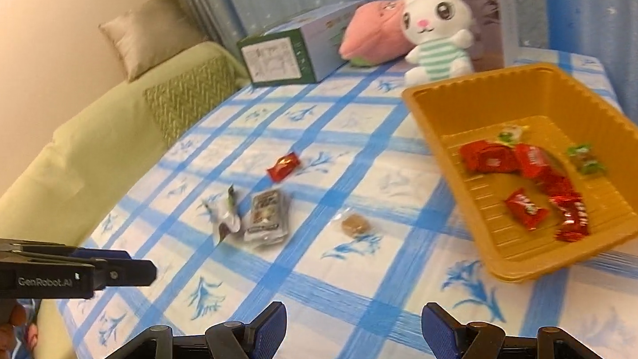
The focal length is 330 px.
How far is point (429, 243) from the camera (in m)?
0.30
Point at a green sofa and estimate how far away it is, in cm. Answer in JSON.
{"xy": [111, 144], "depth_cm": 112.4}
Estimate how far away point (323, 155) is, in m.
0.44
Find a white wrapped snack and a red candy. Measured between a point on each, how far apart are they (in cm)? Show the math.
White wrapped snack: pixel (226, 213), depth ≈ 37.5 cm
Red candy: pixel (284, 167), depth ≈ 42.4 cm
Difference across the image ≈ 8.7 cm
Depth difference = 42.4 - 37.5 = 4.9 cm
Total distance = √(difference across the image² + depth difference²) = √(8.7² + 4.9²) = 10.0 cm
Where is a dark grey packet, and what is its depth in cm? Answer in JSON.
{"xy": [267, 215], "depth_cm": 35.1}
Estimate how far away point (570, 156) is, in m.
0.30
